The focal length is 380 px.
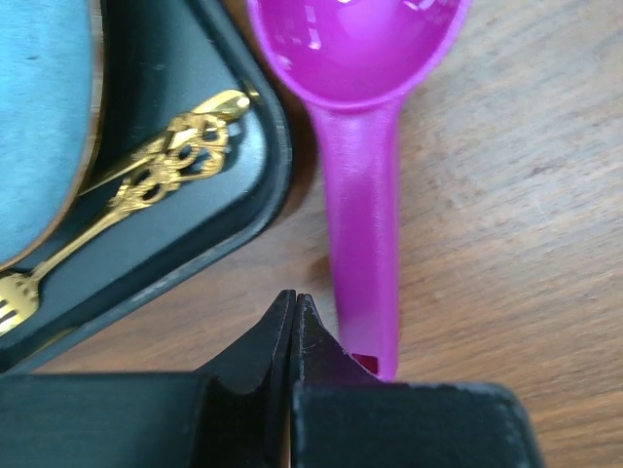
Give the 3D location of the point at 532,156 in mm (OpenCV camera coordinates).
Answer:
(77, -29, 135)

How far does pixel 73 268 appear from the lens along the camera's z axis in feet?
0.60

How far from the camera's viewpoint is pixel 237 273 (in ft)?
0.56

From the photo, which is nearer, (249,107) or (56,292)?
(249,107)

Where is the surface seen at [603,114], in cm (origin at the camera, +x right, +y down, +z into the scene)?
(9.7, -4.2, 12.8)

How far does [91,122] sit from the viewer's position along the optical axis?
12.9 centimetres

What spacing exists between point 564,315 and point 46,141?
21.8cm

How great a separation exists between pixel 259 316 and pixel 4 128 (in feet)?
0.44

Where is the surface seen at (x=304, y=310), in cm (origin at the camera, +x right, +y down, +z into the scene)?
(-0.4, 2.3, 11.8)

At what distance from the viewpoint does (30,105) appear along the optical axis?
14.8 cm

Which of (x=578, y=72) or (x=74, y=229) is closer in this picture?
(x=578, y=72)

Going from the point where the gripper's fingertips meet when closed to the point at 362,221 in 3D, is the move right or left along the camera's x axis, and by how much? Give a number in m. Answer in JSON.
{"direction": "right", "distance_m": 0.023}

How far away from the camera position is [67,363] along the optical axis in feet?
0.68

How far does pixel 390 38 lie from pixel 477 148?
0.05 m

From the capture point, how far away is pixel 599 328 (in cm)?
15.1

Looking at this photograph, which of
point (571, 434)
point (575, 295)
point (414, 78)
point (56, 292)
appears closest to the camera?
point (414, 78)

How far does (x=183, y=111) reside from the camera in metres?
0.15

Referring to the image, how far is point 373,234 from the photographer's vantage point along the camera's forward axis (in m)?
0.12

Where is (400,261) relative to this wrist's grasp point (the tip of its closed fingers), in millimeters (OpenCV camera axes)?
(42, -14, 8)

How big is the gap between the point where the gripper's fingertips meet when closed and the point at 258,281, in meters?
0.03

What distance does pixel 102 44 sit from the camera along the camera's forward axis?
4.76 inches

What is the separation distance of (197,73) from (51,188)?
0.07 m

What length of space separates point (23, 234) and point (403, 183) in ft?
0.51

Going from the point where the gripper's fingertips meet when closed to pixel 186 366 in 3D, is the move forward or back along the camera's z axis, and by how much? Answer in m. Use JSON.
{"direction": "forward", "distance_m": 0.046}

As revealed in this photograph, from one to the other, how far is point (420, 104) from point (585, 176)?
0.07m

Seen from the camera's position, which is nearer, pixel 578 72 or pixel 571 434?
pixel 578 72

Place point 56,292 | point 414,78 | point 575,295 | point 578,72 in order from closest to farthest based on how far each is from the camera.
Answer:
point 414,78 < point 578,72 < point 575,295 < point 56,292
